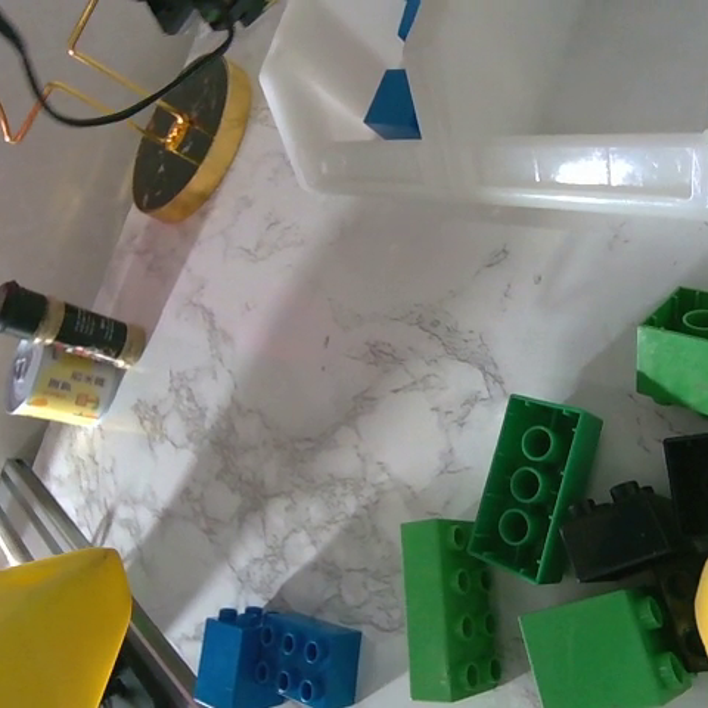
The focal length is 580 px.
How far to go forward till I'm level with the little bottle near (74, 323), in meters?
0.346
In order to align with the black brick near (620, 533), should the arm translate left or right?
right
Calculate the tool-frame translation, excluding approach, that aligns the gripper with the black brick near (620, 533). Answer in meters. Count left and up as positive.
-0.064, -0.053
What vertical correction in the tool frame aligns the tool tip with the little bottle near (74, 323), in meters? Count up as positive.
-0.090
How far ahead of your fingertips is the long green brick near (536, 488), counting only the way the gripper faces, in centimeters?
11.2
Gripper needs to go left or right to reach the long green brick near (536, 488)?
right
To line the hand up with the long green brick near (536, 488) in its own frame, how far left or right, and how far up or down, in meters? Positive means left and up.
-0.047, -0.066
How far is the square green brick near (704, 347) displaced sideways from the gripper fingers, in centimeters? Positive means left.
-9.0
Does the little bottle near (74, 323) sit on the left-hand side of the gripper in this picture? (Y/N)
Y.
